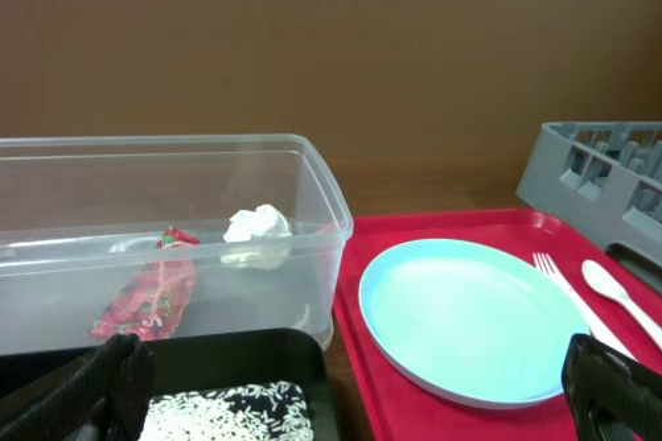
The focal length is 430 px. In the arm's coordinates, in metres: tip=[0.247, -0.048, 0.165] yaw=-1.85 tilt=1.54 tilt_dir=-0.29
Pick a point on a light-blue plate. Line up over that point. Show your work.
Light-blue plate: at (473, 322)
Spot straight below the gripper: below the picture
Offset right in the picture ~ 0.113 m
Offset up in the picture ~ 0.199 m
Picture right, in the arm's axes = (cos(yaw), sin(yaw)) = (cos(-1.85), sin(-1.85)) = (-0.276, -0.961)
Picture up, in the arm's axes = (-sin(yaw), cos(yaw)) = (0.961, -0.276)
Move = offset right * picture right + offset up * picture up = 0.113 * (-0.276, -0.961) + 0.199 * (0.961, -0.276) = (0.160, -0.164) m
Target = tip + move = (0.247, -0.048) + (0.160, -0.164) = (0.407, -0.212) m
Length of the move = sqrt(0.160**2 + (-0.164)**2) = 0.229 m
Lined up already (within 0.02 m)? 0.229 >= 0.02, so no
